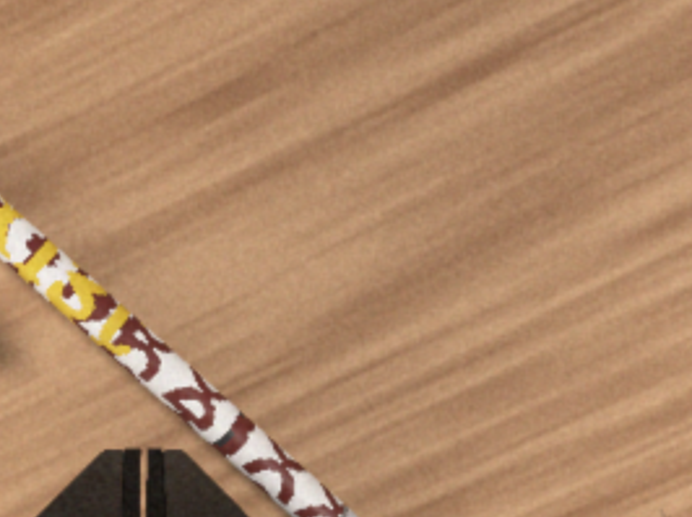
What is the distance between the camera and the pen at 152,362 in centimeters? 18.1 centimeters or so.
Tell me how far into the scene the spot at 412,372 sits, measured from the camera. Answer in centimeters. Its depth is about 19.7 centimeters.
Is it more than 9.5 centimeters from the camera to the spot at 253,240? True or false? True
